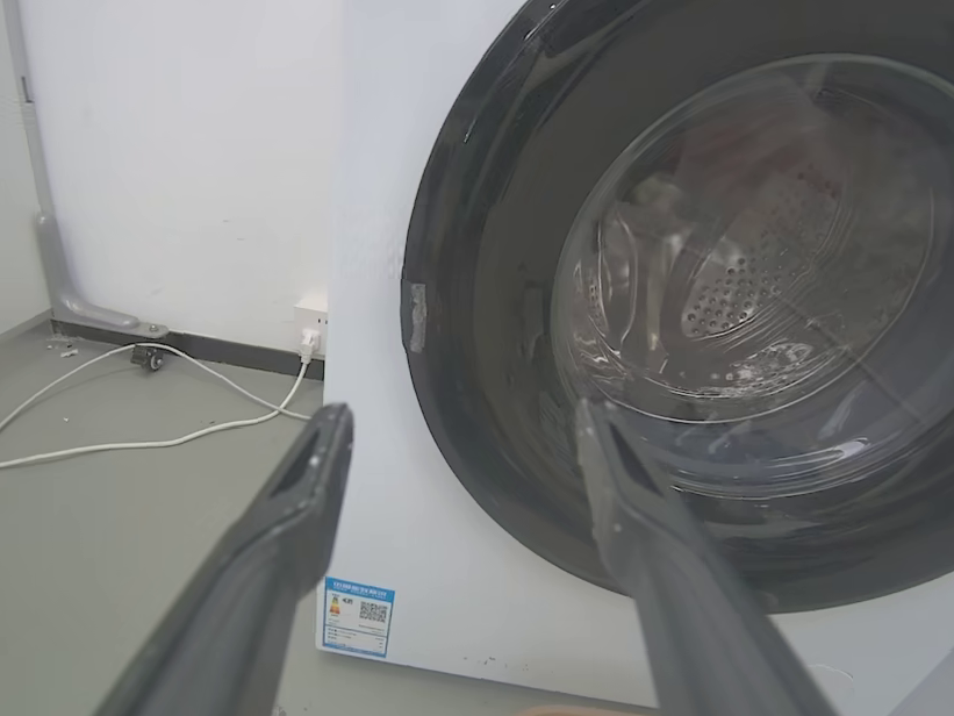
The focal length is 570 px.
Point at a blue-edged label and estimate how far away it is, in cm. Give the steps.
Position in the image: (359, 604)
Edges: (323, 611), (391, 623)
Span in pixels = √((391 - 323)² + (623 - 611)²) = 69 px
Physical span ≈ 7.0 cm
Depth = focal length × physical span / span in pixels = 570 × 7.0 / 69 = 57.8 cm
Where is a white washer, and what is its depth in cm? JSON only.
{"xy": [494, 616], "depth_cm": 56.4}
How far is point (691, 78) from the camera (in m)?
0.322
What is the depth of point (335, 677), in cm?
62.6
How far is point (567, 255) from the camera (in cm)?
38.4
